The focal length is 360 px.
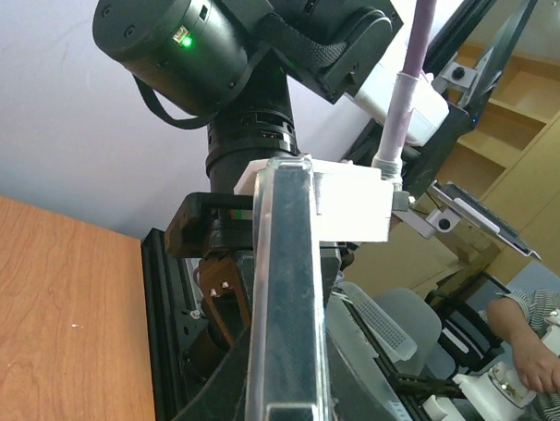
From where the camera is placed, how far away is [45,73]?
517mm

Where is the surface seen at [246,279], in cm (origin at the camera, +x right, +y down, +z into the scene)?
(-1.6, 3.4, 17.5)

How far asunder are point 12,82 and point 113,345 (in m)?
0.394

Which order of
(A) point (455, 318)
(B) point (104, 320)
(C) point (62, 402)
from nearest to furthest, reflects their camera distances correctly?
(C) point (62, 402)
(B) point (104, 320)
(A) point (455, 318)

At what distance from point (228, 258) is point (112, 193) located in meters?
0.546

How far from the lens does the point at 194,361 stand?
1.507 ft

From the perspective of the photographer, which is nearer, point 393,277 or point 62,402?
point 62,402

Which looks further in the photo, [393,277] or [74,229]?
[393,277]

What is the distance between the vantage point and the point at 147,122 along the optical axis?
604 millimetres

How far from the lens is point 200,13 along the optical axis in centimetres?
16.2

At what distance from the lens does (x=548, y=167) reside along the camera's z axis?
304.6 cm

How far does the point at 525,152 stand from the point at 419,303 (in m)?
2.564

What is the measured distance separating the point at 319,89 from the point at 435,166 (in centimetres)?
25.0

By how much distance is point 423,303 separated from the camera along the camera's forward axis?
1481mm

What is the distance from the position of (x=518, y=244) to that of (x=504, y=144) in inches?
134.92

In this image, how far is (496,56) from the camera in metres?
0.594

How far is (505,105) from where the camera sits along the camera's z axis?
3.472 m

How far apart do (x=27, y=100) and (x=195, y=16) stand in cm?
49.9

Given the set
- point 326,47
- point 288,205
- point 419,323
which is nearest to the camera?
point 288,205

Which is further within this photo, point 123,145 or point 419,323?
point 419,323

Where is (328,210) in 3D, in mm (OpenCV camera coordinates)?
(17, 0, 125)

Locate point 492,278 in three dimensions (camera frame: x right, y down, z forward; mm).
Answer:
(1861, 593, 3138)

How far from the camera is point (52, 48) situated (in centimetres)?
50.5
